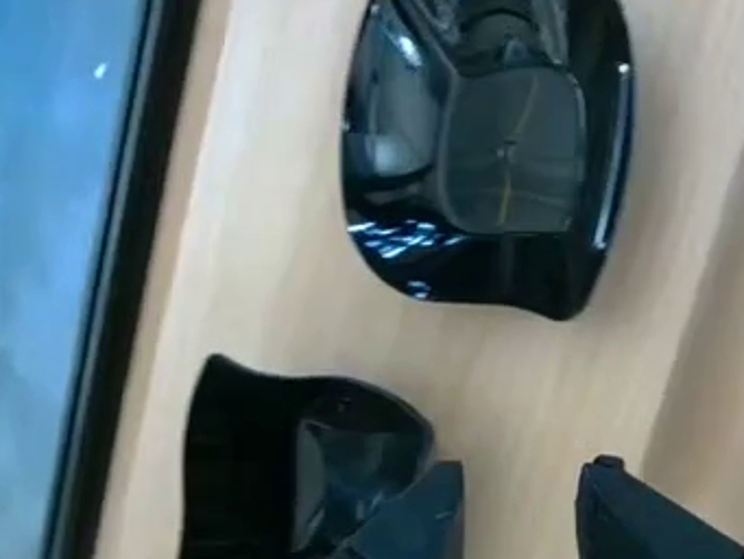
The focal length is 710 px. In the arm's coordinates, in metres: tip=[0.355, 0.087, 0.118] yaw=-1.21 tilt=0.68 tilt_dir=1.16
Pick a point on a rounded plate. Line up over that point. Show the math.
Rounded plate: at (487, 138)
Going straight down, the gripper lands at: (673, 476)
Gap right in the picture ≈ -0.029 m
Gap up in the picture ≈ 0.086 m
Picture right, in the arm's axes = (cos(yaw), sin(yaw)) = (cos(-1.21), sin(-1.21)) = (0.353, -0.936)
Picture up, in the arm's axes = (-sin(yaw), cos(yaw)) = (0.936, 0.353)
Move = gap right × picture right + gap up × picture up = -0.029 × (0.353, -0.936) + 0.086 × (0.936, 0.353) = (0.070, 0.058) m
New position = tip + move = (0.355, 0.087) + (0.070, 0.058) = (0.425, 0.145) m
Distance to move = √(0.070² + 0.058²) = 0.091 m
Lined up before moving (within 0.02 m)? 0.091 ≥ 0.02, so no
